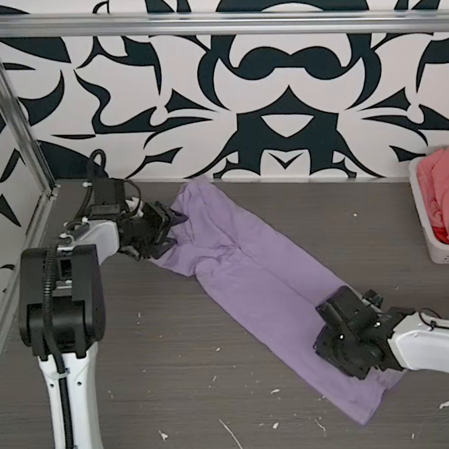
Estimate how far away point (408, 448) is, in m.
0.848
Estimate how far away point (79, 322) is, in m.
0.619
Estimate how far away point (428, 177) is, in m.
1.131
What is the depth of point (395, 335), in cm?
65.2
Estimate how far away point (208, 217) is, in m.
1.143
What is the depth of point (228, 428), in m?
0.862
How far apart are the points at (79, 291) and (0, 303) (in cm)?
56.6
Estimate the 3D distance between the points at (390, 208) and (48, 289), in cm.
79.3
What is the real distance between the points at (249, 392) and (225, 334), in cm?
13.6
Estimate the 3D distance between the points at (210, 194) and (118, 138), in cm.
25.2
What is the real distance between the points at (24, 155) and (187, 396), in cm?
70.4
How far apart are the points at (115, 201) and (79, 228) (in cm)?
14.9
